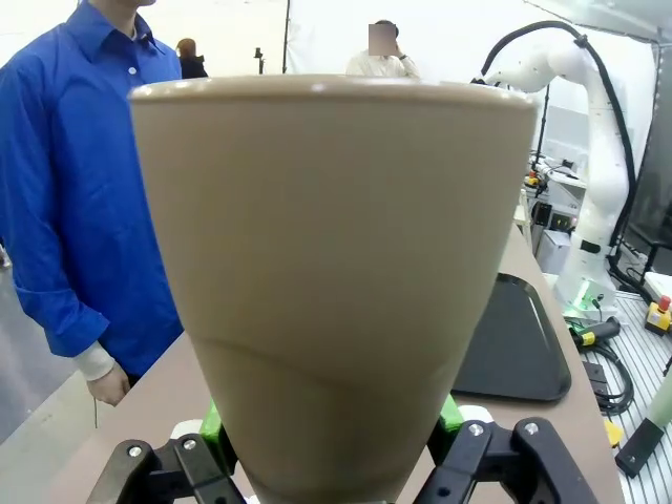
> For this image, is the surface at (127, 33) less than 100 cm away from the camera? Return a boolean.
True
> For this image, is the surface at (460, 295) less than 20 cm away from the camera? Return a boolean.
True
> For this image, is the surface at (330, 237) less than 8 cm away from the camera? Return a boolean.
True
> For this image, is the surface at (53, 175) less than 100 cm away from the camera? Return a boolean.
True
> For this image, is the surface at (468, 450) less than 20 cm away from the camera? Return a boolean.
True
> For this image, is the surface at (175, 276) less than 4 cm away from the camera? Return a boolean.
False
